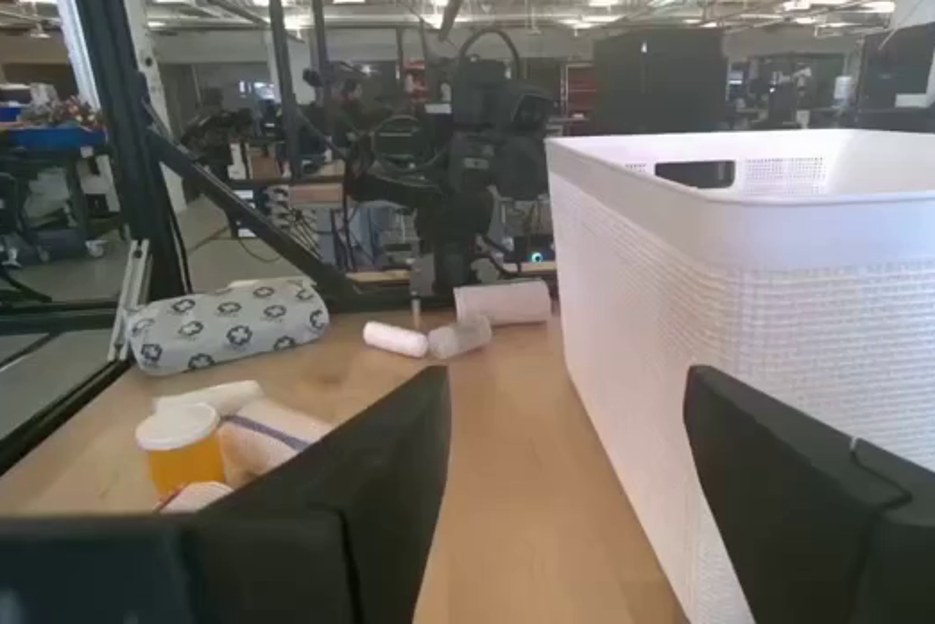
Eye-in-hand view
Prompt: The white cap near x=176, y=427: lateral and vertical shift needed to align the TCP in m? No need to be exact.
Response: 0.23m left, then 0.14m down

